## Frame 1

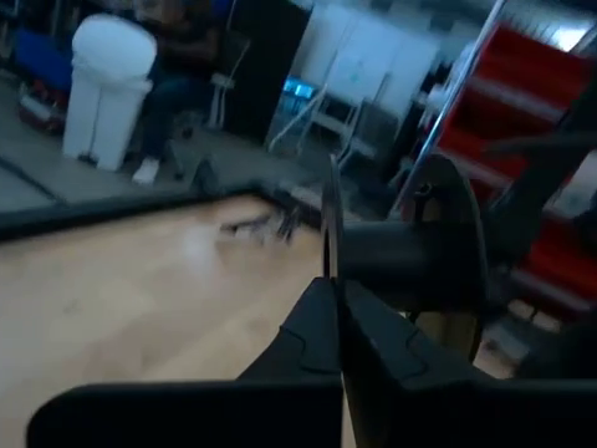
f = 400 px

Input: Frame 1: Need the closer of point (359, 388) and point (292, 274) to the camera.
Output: point (359, 388)
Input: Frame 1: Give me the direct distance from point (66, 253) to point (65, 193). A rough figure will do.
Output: 204 centimeters
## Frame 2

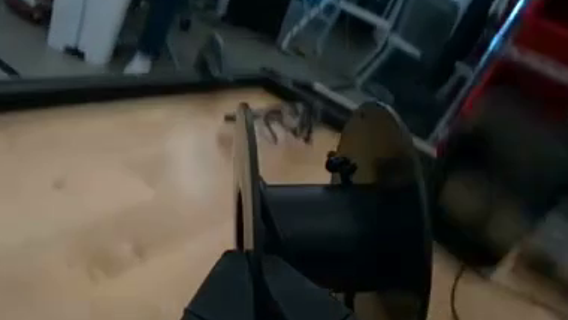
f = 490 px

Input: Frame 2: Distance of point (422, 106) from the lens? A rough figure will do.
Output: 305 centimeters
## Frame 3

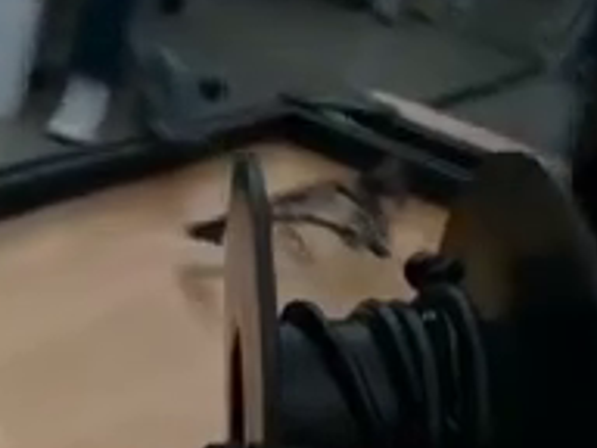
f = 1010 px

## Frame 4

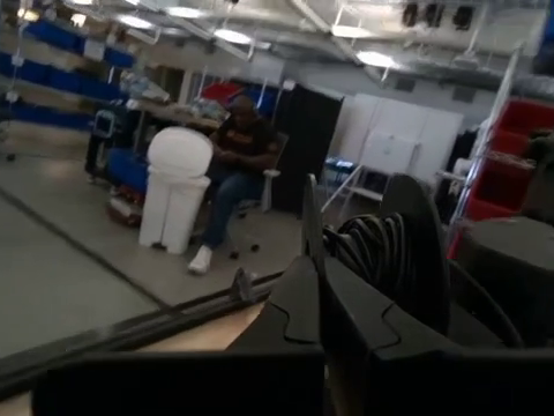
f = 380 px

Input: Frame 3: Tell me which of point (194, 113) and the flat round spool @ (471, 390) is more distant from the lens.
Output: point (194, 113)
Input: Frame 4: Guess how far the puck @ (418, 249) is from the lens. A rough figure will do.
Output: 13 centimeters
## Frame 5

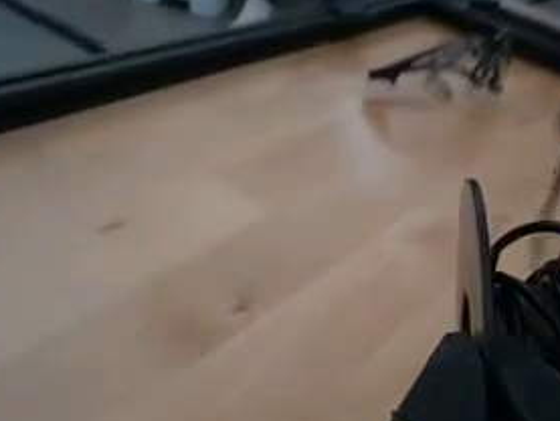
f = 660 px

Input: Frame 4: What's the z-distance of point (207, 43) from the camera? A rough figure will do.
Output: 549 centimeters
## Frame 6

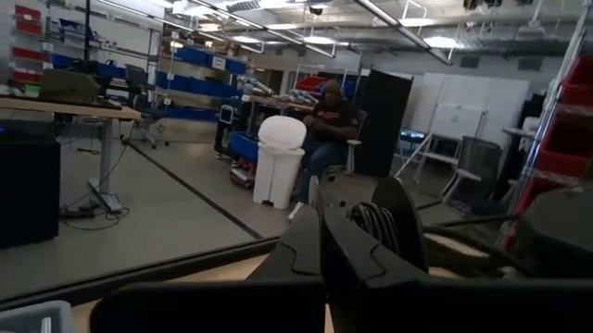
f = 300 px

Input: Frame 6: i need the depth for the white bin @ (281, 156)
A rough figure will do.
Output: 279 centimeters
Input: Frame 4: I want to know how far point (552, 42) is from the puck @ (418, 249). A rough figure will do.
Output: 182 centimeters
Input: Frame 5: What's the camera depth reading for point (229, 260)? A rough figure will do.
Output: 29 centimeters
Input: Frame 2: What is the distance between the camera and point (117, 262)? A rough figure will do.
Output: 26 centimeters
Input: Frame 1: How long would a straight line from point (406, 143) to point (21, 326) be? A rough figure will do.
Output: 334 centimeters
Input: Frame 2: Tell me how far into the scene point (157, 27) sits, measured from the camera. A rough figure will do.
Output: 271 centimeters
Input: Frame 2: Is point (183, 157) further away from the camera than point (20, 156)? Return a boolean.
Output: true
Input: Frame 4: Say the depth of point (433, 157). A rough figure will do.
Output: 396 centimeters
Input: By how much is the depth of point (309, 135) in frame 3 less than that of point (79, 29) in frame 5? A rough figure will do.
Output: 182 centimeters
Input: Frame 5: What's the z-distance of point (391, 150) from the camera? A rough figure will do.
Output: 39 centimeters
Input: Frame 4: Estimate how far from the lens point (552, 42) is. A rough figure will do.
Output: 146 centimeters
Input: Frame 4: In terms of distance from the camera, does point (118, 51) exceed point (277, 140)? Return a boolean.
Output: true
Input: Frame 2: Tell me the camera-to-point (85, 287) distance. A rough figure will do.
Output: 23 centimeters
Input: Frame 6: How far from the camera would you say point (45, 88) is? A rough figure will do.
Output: 174 centimeters
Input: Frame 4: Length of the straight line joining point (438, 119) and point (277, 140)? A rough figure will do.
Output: 203 centimeters
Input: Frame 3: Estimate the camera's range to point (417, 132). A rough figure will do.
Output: 67 centimeters
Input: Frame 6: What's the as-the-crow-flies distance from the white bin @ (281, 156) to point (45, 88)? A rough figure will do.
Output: 172 centimeters
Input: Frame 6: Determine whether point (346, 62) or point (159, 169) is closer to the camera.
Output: point (159, 169)
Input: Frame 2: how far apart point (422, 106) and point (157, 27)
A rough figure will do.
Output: 162 centimeters
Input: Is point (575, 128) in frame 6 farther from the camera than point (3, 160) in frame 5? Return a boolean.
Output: true
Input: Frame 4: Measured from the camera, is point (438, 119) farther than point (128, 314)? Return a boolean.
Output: true
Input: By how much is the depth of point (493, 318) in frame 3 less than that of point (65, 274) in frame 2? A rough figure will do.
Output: 9 centimeters
